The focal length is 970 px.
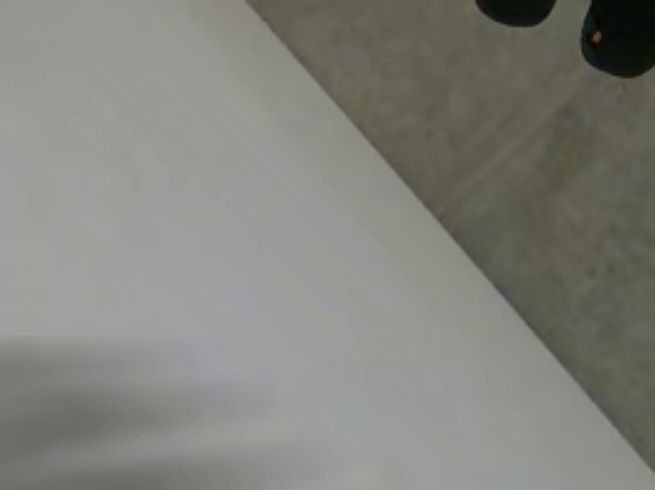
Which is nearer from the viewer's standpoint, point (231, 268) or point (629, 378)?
point (231, 268)

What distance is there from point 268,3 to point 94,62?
1.315ft

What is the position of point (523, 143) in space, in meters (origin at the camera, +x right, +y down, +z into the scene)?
(0.136, -0.071, 0.704)

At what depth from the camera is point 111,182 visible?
0.36 m

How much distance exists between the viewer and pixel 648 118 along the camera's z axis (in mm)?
665

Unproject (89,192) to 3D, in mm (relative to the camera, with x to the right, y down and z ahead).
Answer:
(-85, -19, 338)

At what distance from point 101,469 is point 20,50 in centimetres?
21.6

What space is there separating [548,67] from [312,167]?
21.8cm

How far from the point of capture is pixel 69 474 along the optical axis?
226mm

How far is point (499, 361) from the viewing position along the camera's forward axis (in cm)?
56.0

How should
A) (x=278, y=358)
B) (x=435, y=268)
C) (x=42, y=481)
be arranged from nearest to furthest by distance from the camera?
(x=42, y=481), (x=278, y=358), (x=435, y=268)

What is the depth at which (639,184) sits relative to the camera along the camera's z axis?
2.181 feet

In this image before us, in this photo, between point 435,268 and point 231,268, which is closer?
point 231,268

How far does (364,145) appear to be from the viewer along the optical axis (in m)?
0.73

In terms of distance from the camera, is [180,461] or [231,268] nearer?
[180,461]

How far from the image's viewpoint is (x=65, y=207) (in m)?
0.32

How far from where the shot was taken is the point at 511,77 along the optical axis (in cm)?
71.2

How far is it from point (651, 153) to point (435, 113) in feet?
0.51

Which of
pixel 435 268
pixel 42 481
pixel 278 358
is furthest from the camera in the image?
pixel 435 268

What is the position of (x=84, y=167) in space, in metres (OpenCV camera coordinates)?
(-0.089, -0.028, 0.350)

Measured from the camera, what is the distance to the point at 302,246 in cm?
45.5

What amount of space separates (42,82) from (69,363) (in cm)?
16.4

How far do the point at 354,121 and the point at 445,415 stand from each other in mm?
384
